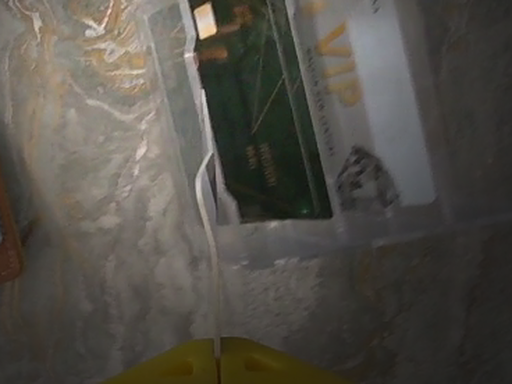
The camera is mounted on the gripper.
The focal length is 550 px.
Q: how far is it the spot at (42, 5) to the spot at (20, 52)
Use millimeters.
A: Somewhere around 21 millimetres.
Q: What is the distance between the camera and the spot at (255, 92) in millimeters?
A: Depth: 182 millimetres.
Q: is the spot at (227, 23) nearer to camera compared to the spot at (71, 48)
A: Yes.
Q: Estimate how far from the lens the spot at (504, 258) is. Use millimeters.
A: That's 242 millimetres.
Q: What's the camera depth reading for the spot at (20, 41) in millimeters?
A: I'd estimate 208 millimetres.
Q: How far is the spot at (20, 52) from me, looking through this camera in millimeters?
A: Somewhere near 209 millimetres.
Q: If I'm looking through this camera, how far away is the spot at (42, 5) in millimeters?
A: Maybe 208 millimetres.
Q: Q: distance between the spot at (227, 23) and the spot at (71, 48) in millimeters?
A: That's roughly 71 millimetres.
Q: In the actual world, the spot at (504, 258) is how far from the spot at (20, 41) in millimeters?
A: approx 222 millimetres
